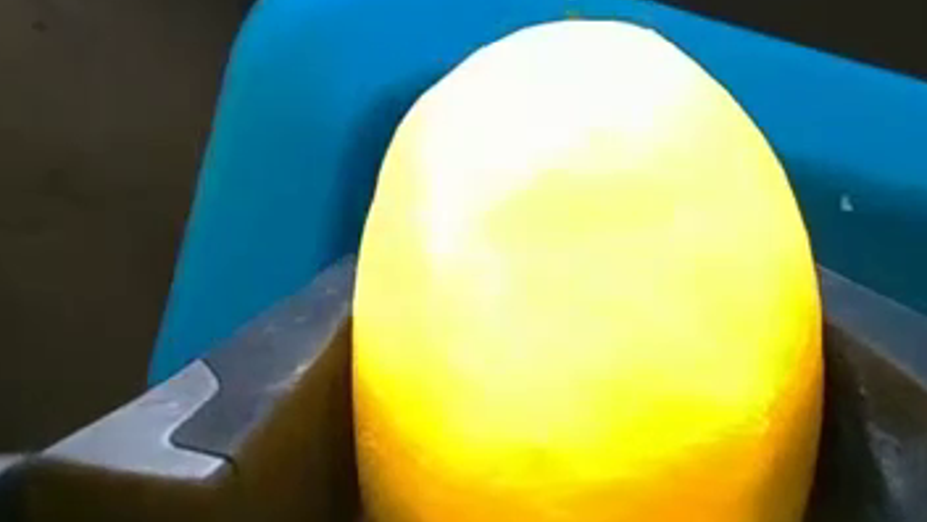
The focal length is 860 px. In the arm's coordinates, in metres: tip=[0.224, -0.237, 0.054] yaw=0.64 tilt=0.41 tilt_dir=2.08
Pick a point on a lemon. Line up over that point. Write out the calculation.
Lemon: pixel (583, 320)
Spot straight below the gripper: (584, 285)
Offset right in the picture ≈ -0.005 m
Offset up in the picture ≈ 0.000 m
Picture right, in the arm's axes = (cos(yaw), sin(yaw)) = (cos(0.64), sin(0.64)) = (0.802, 0.597)
Picture up, in the arm's axes = (-sin(yaw), cos(yaw)) = (-0.597, 0.802)
Move = offset right · picture right + offset up · picture up = -0.005 · (0.802, 0.597) + 0.000 · (-0.597, 0.802) = (-0.004, -0.003) m
Target = tip + move = (0.224, -0.237) + (-0.004, -0.003) = (0.220, -0.240) m
Distance to move = √((-0.004)² + (-0.003)²) = 0.005 m
Lined up to begin with (within 0.02 m)? 0.005 < 0.02, so yes
